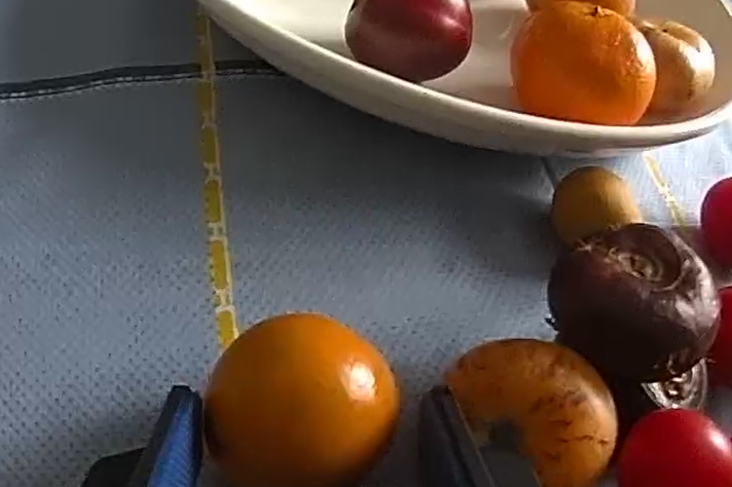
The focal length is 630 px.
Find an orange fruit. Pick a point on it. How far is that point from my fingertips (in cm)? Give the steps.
Where the fingertips would meet: at (307, 413), depth ≈ 13.1 cm
Orange fruit: at (301, 406), depth ≈ 11.2 cm
Ahead = object depth - fingertip depth = 11.2 - 13.1 = -1.9 cm
Right of the fingertips ≈ -0.1 cm
Down from the fingertips ≈ -0.6 cm
Total distance = sqrt(ahead^2 + right^2 + down^2) = sqrt((-1.9)^2 + (-0.1)^2 + (-0.6)^2) = 2.0 cm
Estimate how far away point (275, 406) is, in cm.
11.2
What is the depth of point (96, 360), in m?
0.145
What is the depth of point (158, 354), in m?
0.149
